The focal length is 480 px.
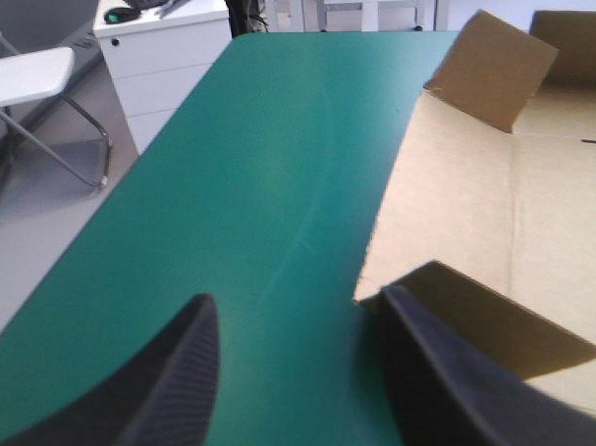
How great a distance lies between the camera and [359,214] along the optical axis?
417 mm

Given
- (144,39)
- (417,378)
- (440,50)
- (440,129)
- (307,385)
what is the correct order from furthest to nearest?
(144,39) > (440,50) > (440,129) > (307,385) > (417,378)

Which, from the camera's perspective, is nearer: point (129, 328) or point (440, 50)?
point (129, 328)

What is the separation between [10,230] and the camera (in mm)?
1702

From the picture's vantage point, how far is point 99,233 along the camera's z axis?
1.380 feet

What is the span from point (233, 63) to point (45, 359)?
0.474m

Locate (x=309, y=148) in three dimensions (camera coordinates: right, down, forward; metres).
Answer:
(0.012, -0.077, 0.498)

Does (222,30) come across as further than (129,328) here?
Yes

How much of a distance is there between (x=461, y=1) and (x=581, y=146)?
2150 millimetres

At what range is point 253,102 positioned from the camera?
0.582 meters

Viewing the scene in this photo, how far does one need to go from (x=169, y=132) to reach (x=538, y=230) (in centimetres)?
38.1

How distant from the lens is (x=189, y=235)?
411mm

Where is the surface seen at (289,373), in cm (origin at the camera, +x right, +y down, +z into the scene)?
(-0.6, 9.4, 31.0)

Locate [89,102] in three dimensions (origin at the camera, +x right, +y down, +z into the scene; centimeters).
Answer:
(-104.6, -60.9, 241.7)

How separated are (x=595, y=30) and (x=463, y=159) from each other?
0.225 meters

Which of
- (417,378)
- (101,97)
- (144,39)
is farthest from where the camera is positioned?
(101,97)

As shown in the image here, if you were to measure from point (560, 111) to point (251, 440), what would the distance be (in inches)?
18.01

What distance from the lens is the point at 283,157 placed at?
48.9 centimetres

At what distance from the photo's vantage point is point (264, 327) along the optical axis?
33.7 cm

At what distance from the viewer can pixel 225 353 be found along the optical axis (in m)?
0.110

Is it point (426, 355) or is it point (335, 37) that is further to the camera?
point (335, 37)

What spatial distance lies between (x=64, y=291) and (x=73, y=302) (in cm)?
1.6

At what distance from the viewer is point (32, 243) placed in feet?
5.388
